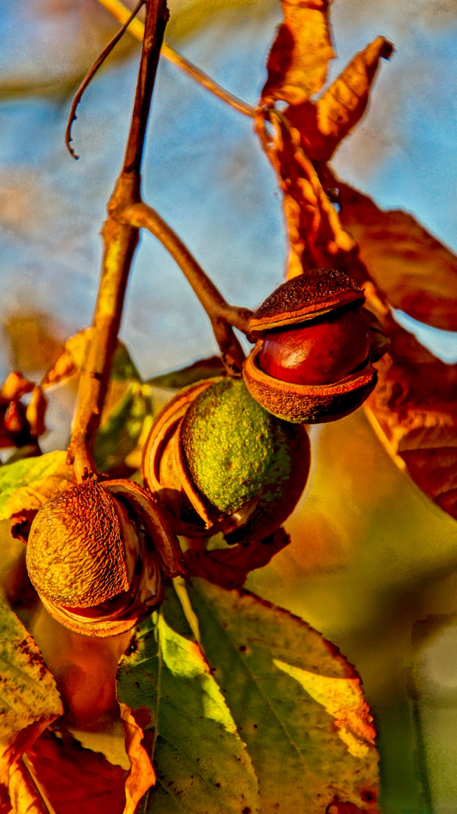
The overall length of the red chestnut nut works out to 2.7 centimetres.
The true width of the spiky chestnut husk at column 225, row 462 is 3.7 centimetres.
